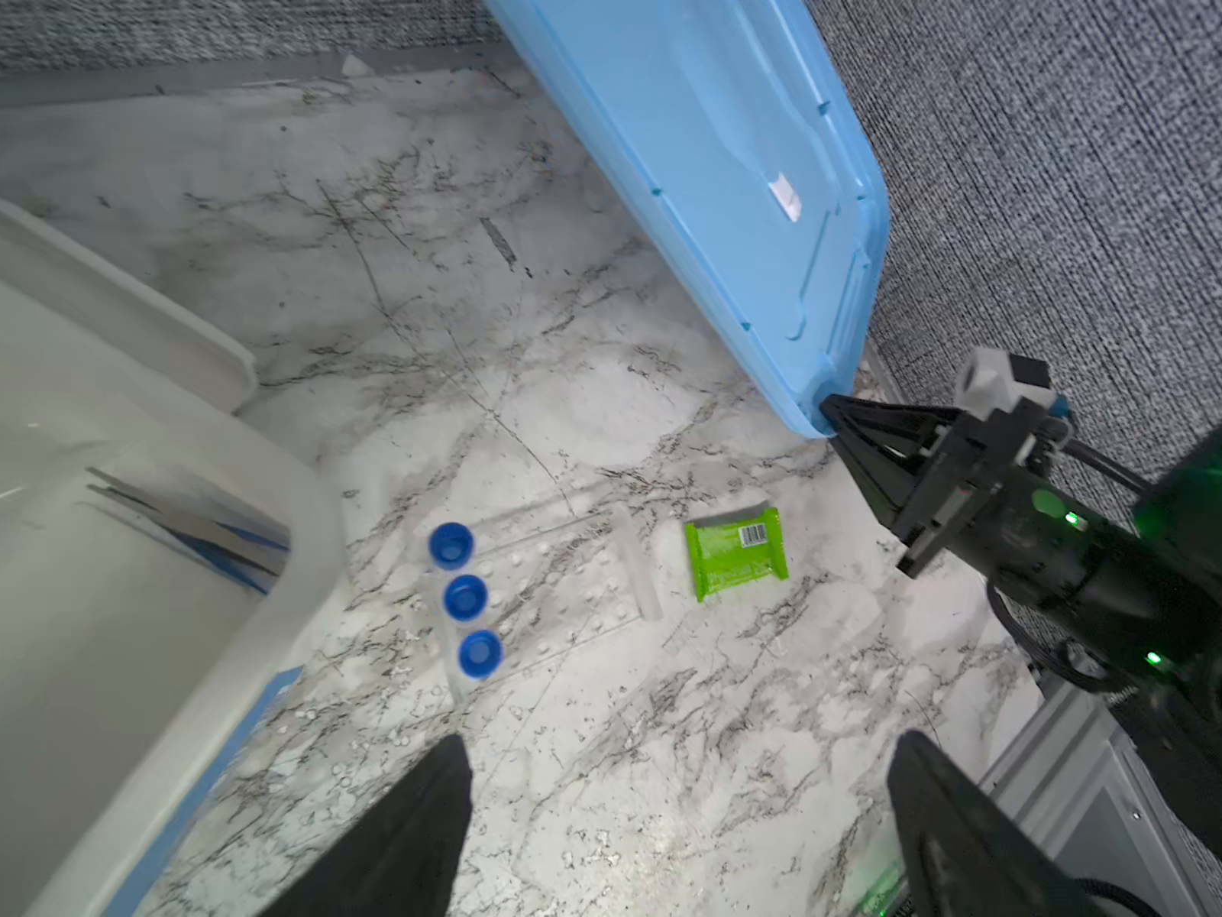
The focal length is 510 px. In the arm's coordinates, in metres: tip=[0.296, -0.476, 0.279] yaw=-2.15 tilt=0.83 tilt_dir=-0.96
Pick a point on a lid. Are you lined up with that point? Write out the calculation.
Lid: at (695, 90)
Going straight down, the gripper lands at: (519, 673)
Offset right in the picture ≈ 0.044 m
Offset up in the picture ≈ 0.264 m
Picture right, in the arm's axes = (cos(yaw), sin(yaw)) = (cos(-2.15), sin(-2.15)) = (-0.547, -0.837)
Picture up, in the arm's axes = (-sin(yaw), cos(yaw)) = (0.837, -0.547)
Move = offset right · picture right + offset up · picture up = 0.044 · (-0.547, -0.837) + 0.264 · (0.837, -0.547) = (0.197, -0.181) m
Target = tip + move = (0.296, -0.476) + (0.197, -0.181) = (0.493, -0.657) m
Length of the move = √(0.197² + (-0.181)²) = 0.268 m
Lined up (within 0.02 m)? 0.268 ≥ 0.02, so no
